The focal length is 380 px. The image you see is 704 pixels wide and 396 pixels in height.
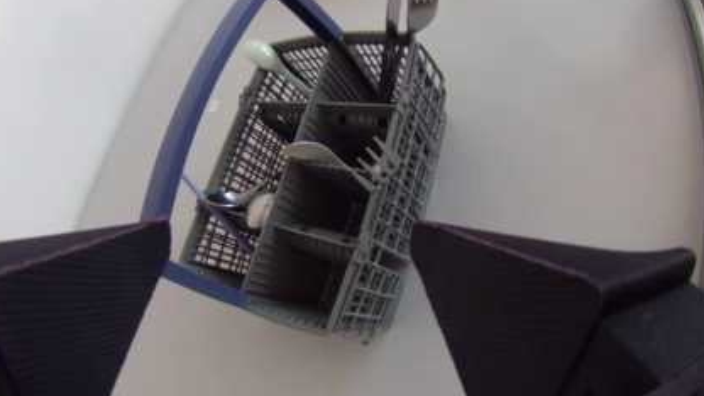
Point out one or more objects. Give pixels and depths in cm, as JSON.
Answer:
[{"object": "basket", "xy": [381, 220], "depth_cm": 26.3}]

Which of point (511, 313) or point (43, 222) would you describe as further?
point (43, 222)

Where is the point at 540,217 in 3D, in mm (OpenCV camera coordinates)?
(160, 22, 298)

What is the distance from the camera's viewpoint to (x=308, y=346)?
1.143 feet

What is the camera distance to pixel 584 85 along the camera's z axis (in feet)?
1.008

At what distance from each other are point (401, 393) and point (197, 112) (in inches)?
10.75

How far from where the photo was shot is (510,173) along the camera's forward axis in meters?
0.321

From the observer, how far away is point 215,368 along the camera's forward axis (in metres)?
0.381

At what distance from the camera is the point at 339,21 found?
18.62 inches

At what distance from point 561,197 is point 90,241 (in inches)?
12.80

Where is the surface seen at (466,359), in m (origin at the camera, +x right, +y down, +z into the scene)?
(0.031, 0.043, 0.092)

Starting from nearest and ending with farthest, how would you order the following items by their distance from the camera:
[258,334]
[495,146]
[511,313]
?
[511,313] → [495,146] → [258,334]

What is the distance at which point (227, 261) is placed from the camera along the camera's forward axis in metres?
0.325

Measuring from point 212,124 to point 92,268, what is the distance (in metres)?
0.487

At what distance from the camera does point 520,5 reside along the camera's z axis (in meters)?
0.359

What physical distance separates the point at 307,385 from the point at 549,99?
1.138 feet

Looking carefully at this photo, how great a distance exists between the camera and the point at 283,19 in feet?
1.723

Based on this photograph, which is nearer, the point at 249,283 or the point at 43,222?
the point at 249,283
